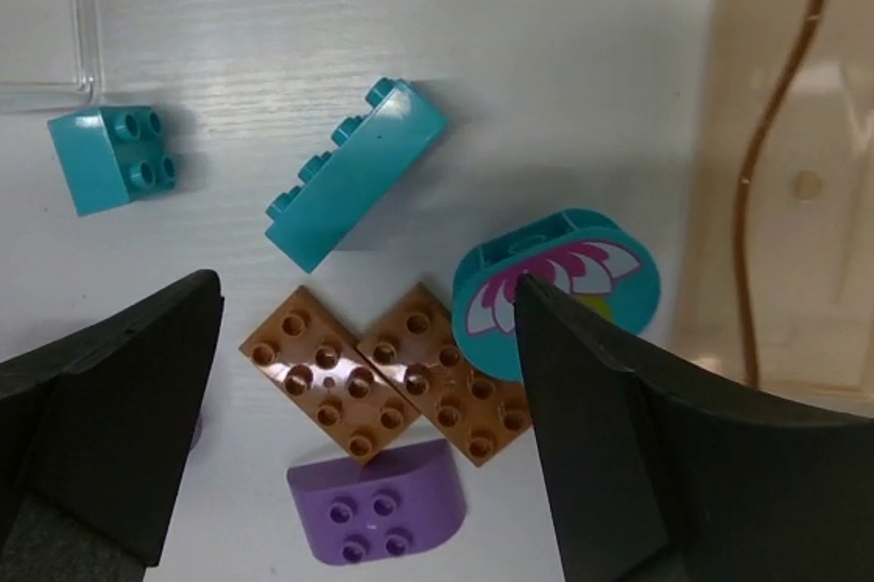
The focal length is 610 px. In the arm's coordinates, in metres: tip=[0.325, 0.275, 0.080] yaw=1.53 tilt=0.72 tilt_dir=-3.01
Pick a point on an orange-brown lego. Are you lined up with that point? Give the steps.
Orange-brown lego: pixel (301, 349)
Going straight down, the gripper lands at: (402, 231)
Error right in the image ≈ -0.035 m
Error up in the image ≈ -0.041 m
Image right, in the arm's axes = (cos(yaw), sin(yaw)) = (cos(1.53), sin(1.53)) = (0.041, 0.999)
Image up, in the arm's axes = (-sin(yaw), cos(yaw)) = (-0.999, 0.041)
Move = error right × image right + error up × image up = -0.035 × (0.041, 0.999) + (-0.041) × (-0.999, 0.041) = (0.040, -0.037) m
Target = tip + move = (0.325, 0.275) + (0.040, -0.037) = (0.365, 0.238) m
Distance to move = √(0.040² + (-0.037)²) = 0.054 m
Lined up (within 0.02 m)? 0.054 ≥ 0.02, so no
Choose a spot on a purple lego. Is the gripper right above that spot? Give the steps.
Purple lego: pixel (394, 508)
Going straight down, the gripper lands at: (402, 231)
Error right in the image ≈ 0.001 m
Error up in the image ≈ -0.094 m
Image right, in the arm's axes = (cos(yaw), sin(yaw)) = (cos(1.53), sin(1.53)) = (0.041, 0.999)
Image up, in the arm's axes = (-sin(yaw), cos(yaw)) = (-0.999, 0.041)
Move = error right × image right + error up × image up = 0.001 × (0.041, 0.999) + (-0.094) × (-0.999, 0.041) = (0.094, -0.003) m
Target = tip + move = (0.325, 0.275) + (0.094, -0.003) = (0.419, 0.272) m
Distance to move = √(0.094² + (-0.003)²) = 0.094 m
Lined up (within 0.02 m)? 0.094 ≥ 0.02, so no
